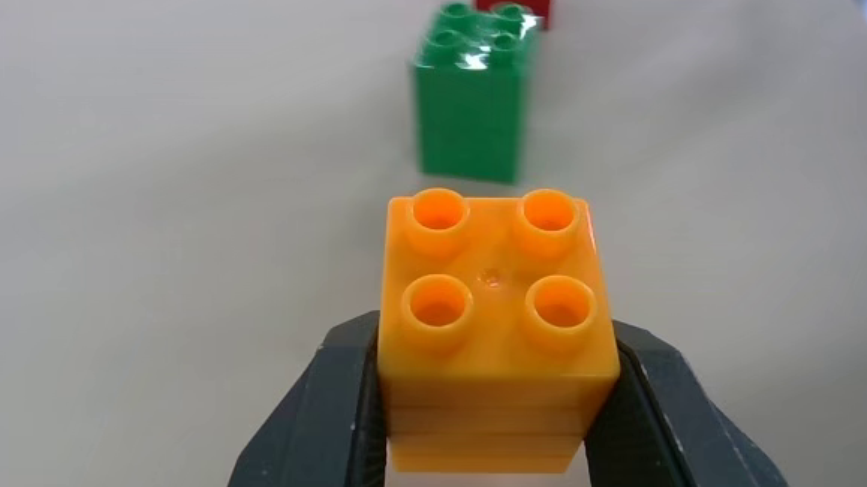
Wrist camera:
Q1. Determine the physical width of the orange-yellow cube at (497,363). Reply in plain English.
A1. The estimated width of the orange-yellow cube at (497,363) is 1.3 in.

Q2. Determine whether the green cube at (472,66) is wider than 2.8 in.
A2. no

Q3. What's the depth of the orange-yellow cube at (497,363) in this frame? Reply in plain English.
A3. In this image, the depth of the orange-yellow cube at (497,363) is roughly 3.2 in.

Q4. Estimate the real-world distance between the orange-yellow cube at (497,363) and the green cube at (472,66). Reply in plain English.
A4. The real-world distance between the orange-yellow cube at (497,363) and the green cube at (472,66) is approximately 4.4 in.

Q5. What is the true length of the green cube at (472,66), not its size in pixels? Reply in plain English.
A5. In the real world, the longest dimension of the green cube at (472,66) is about 2.0 in.

